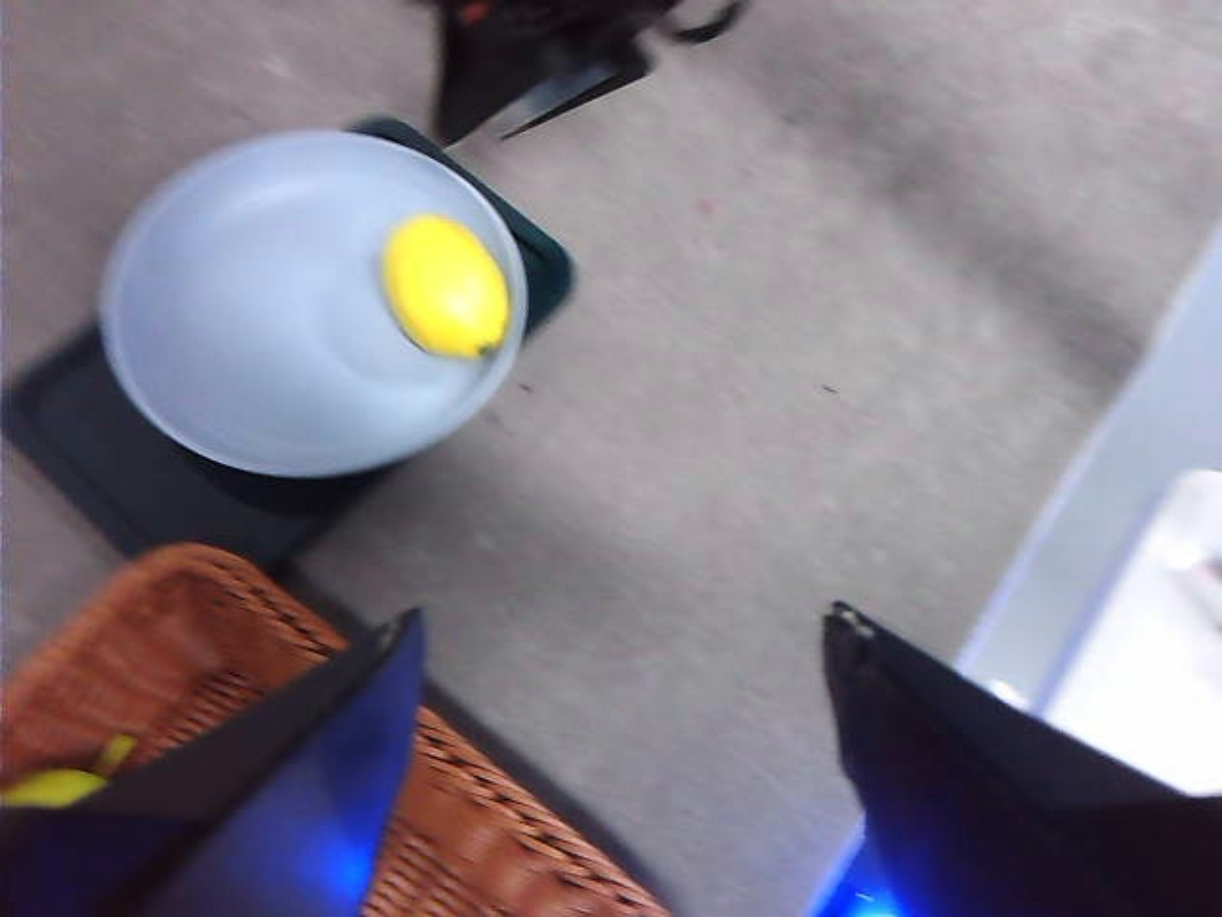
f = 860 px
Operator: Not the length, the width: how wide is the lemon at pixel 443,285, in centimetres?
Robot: 5.9 cm
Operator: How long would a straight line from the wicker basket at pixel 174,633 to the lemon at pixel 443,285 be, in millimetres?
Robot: 196 mm
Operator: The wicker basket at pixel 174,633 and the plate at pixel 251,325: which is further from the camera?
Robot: the plate
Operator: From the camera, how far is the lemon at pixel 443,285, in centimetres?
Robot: 42.2 cm
